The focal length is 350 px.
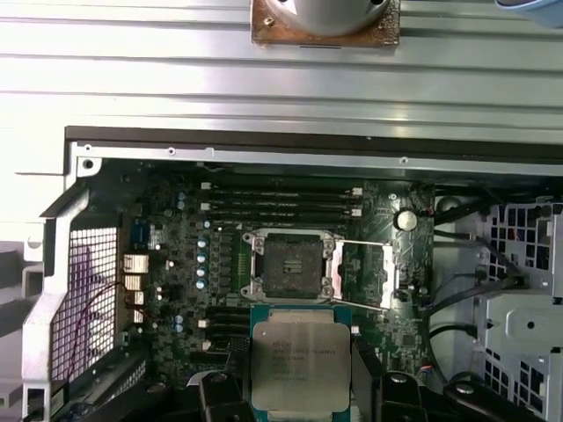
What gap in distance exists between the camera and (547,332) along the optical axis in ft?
0.88

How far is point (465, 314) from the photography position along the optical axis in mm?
370

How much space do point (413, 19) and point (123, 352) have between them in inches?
17.83

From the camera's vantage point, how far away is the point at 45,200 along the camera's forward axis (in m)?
0.21

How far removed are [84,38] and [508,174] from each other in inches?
16.71

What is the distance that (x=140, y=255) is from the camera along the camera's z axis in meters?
0.33

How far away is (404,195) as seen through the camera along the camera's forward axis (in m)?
0.35

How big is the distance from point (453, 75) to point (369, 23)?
10.9 centimetres

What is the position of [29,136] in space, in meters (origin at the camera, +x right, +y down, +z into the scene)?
(-0.149, -0.046, 0.205)

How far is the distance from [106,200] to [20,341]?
0.24 metres

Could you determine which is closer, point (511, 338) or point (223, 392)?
point (223, 392)

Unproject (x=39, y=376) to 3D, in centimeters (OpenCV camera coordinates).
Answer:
(-14.3, 9.6, 20.5)

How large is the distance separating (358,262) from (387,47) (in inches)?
9.23

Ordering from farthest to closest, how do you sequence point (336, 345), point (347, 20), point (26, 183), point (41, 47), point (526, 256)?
point (41, 47) → point (347, 20) → point (526, 256) → point (26, 183) → point (336, 345)

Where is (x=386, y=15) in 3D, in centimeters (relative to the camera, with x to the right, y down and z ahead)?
(11.3, -21.0, 36.5)

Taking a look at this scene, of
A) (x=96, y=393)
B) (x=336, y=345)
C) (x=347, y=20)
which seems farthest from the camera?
(x=347, y=20)

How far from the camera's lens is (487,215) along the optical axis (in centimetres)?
36.9

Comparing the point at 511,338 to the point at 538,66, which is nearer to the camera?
the point at 511,338

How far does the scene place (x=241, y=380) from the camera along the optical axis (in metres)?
0.12

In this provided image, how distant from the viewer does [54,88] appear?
37.6 cm

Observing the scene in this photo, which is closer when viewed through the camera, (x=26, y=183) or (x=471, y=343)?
(x=26, y=183)

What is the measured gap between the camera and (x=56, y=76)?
0.38 metres

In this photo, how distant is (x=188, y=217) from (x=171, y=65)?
0.552ft
